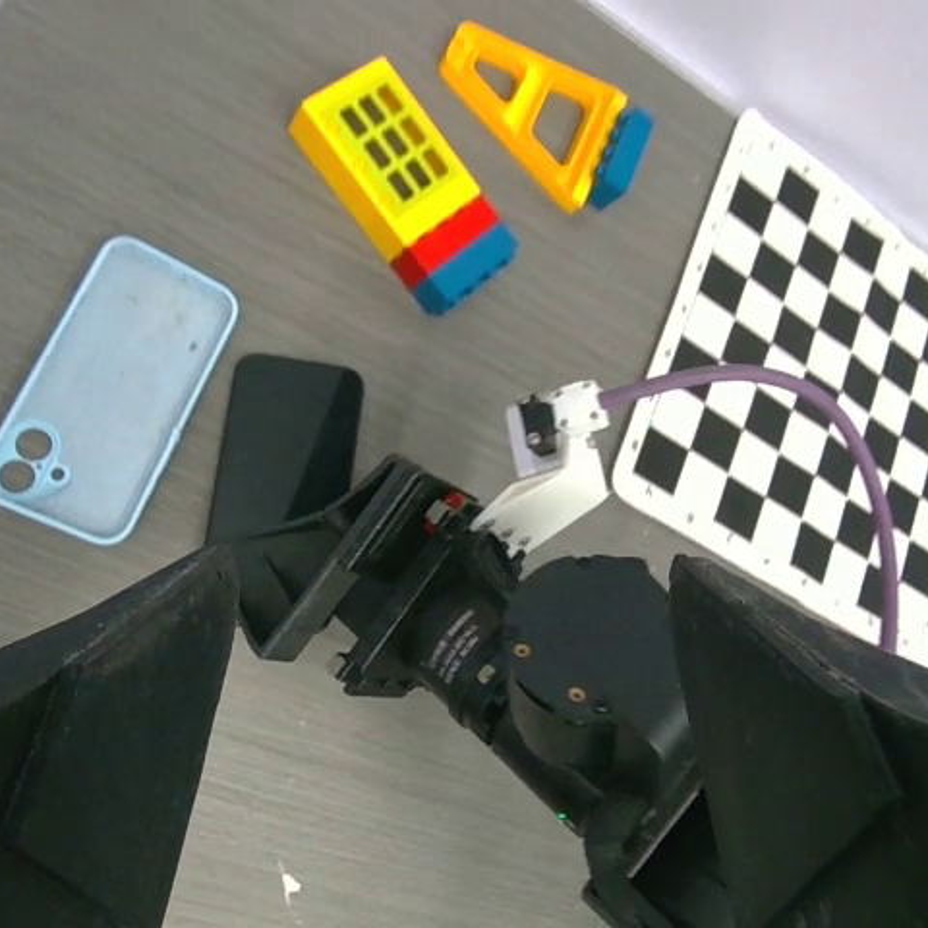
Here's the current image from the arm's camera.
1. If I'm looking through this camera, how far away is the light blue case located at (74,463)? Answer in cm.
Its depth is about 42.0 cm.
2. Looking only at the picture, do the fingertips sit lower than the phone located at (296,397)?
Yes.
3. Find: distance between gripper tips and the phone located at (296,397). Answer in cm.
I'd put it at 33.8 cm.
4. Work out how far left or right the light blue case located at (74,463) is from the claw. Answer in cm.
It's 19.3 cm to the left.
